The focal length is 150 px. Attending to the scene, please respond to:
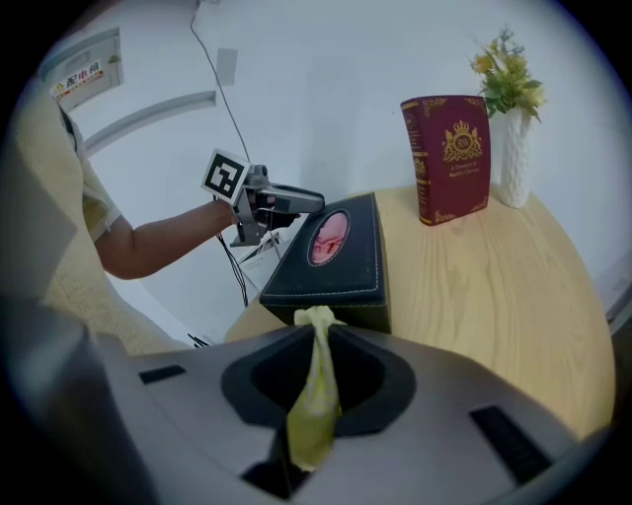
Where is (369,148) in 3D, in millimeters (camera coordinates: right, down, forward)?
(158, -336, 417)

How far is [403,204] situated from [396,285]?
0.828 feet

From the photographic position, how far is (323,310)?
11.5 centimetres

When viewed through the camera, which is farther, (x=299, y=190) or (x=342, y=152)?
(x=342, y=152)

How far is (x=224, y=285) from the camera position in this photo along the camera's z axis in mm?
611

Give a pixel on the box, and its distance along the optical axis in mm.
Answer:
(341, 252), 150 mm

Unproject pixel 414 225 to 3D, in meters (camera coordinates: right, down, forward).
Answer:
(0.193, -0.054, 0.278)

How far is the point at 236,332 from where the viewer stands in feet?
0.796

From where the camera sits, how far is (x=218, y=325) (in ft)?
1.910

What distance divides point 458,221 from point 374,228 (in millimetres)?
227

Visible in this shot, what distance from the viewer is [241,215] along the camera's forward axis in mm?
208

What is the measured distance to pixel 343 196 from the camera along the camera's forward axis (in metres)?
0.598

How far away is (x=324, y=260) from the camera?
0.150m

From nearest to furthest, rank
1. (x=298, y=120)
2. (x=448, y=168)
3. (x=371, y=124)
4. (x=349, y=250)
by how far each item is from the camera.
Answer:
(x=349, y=250)
(x=448, y=168)
(x=371, y=124)
(x=298, y=120)

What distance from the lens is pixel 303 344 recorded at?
88 millimetres

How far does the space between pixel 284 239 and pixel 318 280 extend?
75.5 centimetres

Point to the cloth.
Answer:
[316,394]

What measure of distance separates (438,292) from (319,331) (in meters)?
0.166

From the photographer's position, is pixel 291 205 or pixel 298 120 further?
pixel 298 120
